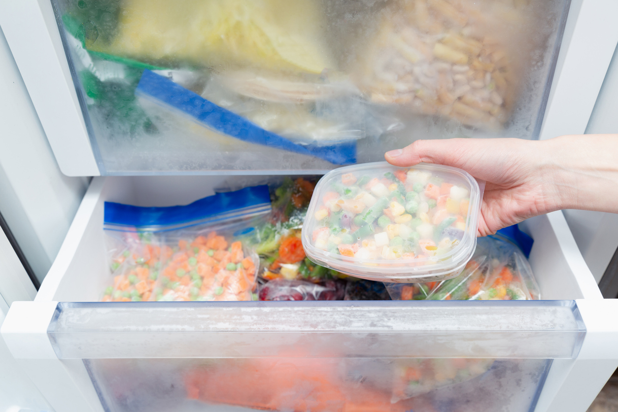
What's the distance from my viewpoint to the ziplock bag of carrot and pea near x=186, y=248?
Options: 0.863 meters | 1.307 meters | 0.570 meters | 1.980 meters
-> 0.570 meters
